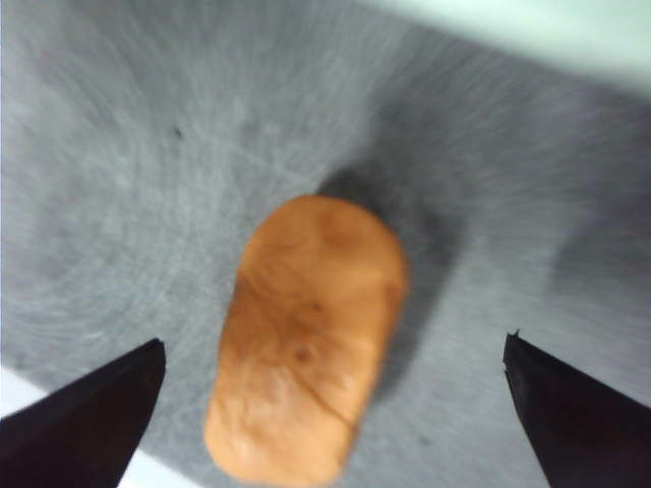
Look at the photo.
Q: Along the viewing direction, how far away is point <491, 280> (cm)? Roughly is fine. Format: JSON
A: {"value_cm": 15}
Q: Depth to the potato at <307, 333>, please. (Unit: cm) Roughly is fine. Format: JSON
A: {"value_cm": 12}
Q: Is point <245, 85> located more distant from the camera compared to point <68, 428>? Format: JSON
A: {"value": true}
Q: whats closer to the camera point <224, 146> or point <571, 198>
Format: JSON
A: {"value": "point <571, 198>"}
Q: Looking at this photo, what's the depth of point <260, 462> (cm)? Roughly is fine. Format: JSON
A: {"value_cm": 13}
